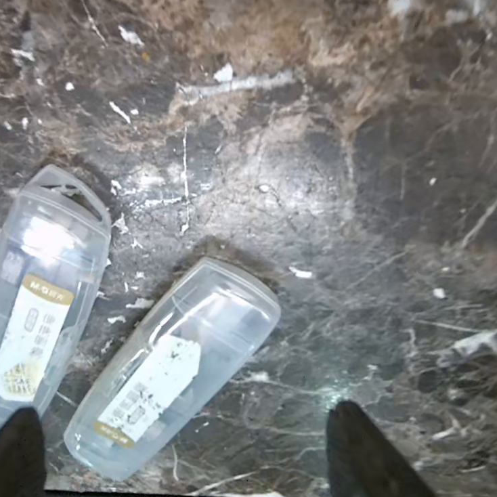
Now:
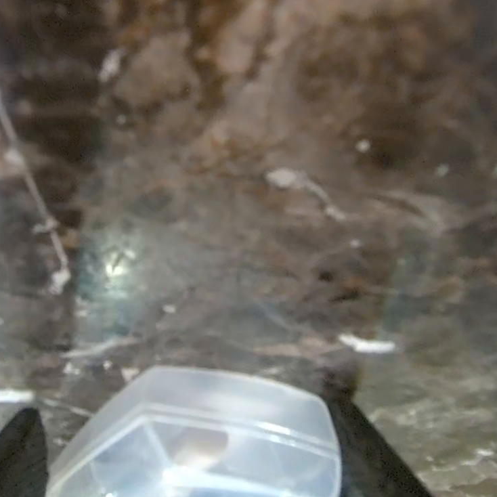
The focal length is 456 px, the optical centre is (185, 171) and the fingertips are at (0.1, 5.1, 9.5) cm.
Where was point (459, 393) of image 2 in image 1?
[346, 310]
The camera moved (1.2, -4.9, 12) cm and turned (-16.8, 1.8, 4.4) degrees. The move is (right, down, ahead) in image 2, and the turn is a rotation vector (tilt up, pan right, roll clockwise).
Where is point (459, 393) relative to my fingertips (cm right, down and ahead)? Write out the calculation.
Match in image 1: (346, 310)
Lens distortion: small
Corrected for the turn = (346, 310) rotated by (16.8, -1.8, -4.4) degrees = (329, 160)
Parallax in y = 160 − 393 = -233 px
Pixels from centre = 160 − 171 = -11 px
Depth = (focal length × move down − pixels from centre × move ahead) / parallax = (456 × (-4.9) − (-11) × 12) / (-233) = (-2234.4 − (-132)) / (-233) = -2102.4 / (-233) = 9.0 cm
Right of the camera ≈ 5.4 cm
Down from the camera ≈ 4.1 cm
From the fingertips = (right, down, depth) − fingertips = (5.4, 4.1, 9.0) − (0.1, 5.1, 9.5) = (5.3, -1.0, -0.5) cm
If I closed now, would that point be between the fingertips? no
